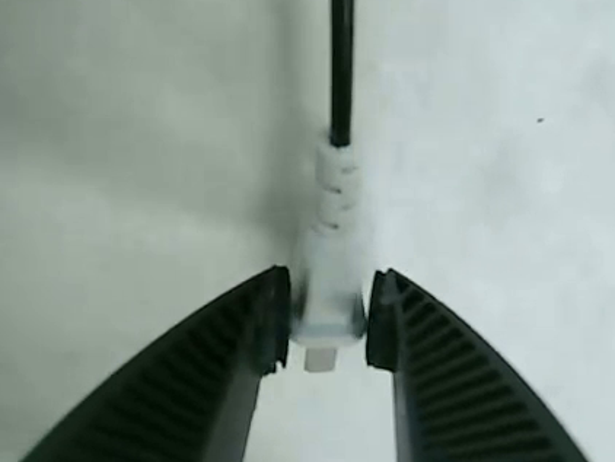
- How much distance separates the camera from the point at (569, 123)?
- Looks like 113 mm.
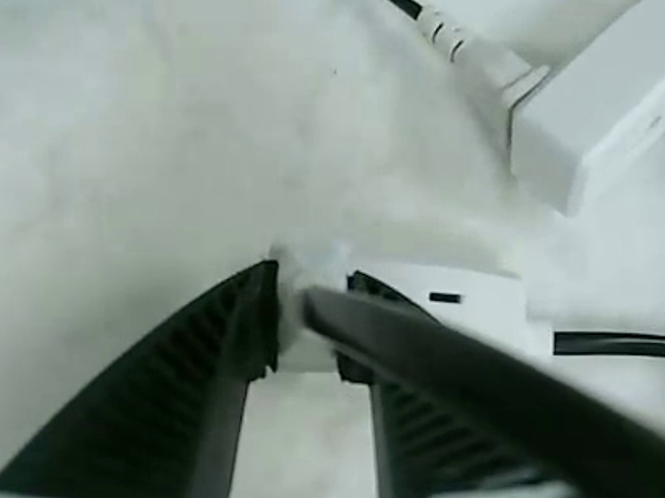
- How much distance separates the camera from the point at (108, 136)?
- Looks like 186 mm.
